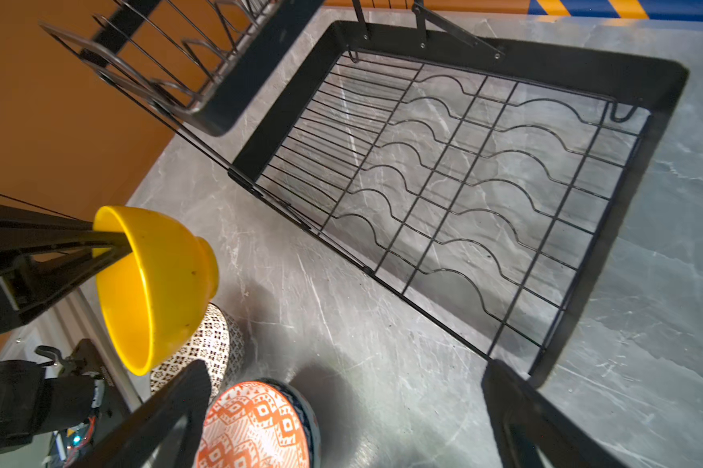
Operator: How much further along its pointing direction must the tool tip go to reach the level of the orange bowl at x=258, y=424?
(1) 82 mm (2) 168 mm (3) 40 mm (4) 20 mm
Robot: 1
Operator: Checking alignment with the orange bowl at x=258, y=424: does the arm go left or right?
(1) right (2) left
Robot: 2
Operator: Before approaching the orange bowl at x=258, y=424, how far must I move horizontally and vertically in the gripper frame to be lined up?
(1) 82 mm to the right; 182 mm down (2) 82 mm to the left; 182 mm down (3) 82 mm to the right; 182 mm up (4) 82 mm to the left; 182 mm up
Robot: 2
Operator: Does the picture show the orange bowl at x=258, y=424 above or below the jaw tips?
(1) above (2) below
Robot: 2
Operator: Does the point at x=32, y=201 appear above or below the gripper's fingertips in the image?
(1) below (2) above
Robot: 2
